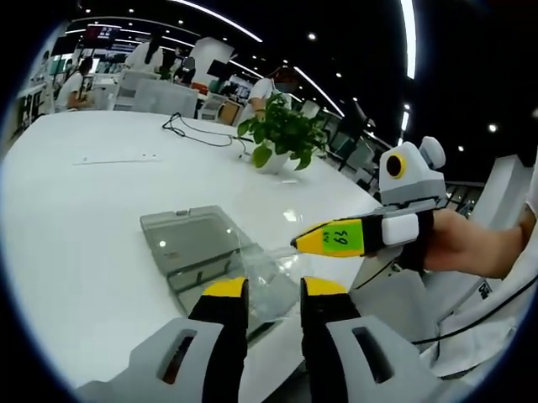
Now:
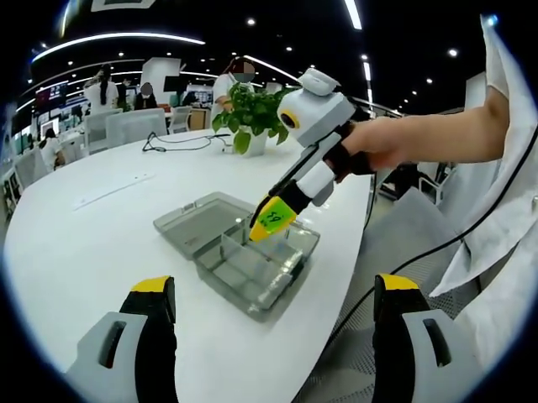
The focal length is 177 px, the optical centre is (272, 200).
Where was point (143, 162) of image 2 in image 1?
[158, 140]
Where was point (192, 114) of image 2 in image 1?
[225, 105]
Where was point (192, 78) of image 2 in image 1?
[238, 70]
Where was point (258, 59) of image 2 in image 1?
[306, 74]
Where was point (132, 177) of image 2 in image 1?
[140, 153]
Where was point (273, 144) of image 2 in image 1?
[291, 168]
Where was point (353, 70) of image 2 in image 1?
[392, 116]
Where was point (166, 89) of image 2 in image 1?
[209, 72]
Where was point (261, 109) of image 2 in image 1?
[291, 130]
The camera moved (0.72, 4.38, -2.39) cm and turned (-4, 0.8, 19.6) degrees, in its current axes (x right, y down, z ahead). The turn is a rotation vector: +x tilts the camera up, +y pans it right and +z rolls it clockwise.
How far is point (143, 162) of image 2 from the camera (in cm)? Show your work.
Same point in image 1: (158, 140)
Lens distortion: too large to triangulate
Depth ~ 52.6 cm
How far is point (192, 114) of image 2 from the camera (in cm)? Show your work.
Same point in image 1: (225, 105)
Lens distortion: too large to triangulate
Depth ~ 372.7 cm
